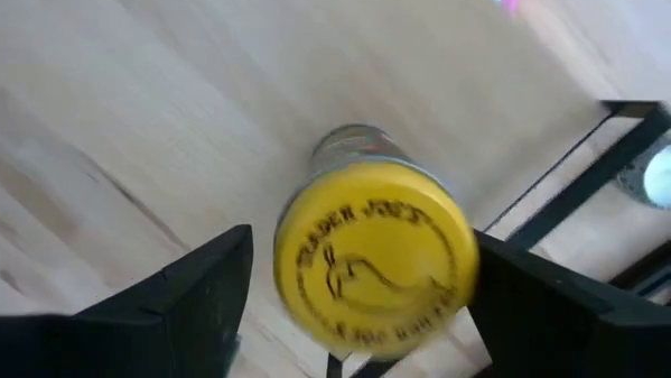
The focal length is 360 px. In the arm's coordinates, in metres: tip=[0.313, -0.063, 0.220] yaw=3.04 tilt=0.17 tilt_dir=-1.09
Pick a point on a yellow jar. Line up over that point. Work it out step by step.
Yellow jar: pixel (374, 255)
Spot straight below the gripper: (353, 240)
Offset right in the picture ≈ 0.004 m
Offset up in the picture ≈ 0.006 m (measured in the arm's xy plane; from this camera angle, the point appears below the landing spot)
Picture right, in the arm's axes = (cos(yaw), sin(yaw)) = (cos(3.04), sin(3.04)) = (-0.995, 0.101)
Picture up, in the arm's axes = (-sin(yaw), cos(yaw)) = (-0.101, -0.995)
Move = offset right × picture right + offset up × picture up = 0.004 × (-0.995, 0.101) + 0.006 × (-0.101, -0.995) = (-0.005, -0.006) m
New position = tip + move = (0.313, -0.063) + (-0.005, -0.006) = (0.308, -0.069) m
Length of the move = √((-0.005)² + (-0.006)²) = 0.008 m
Lined up before moving (within 0.02 m)? 0.008 < 0.02, so yes
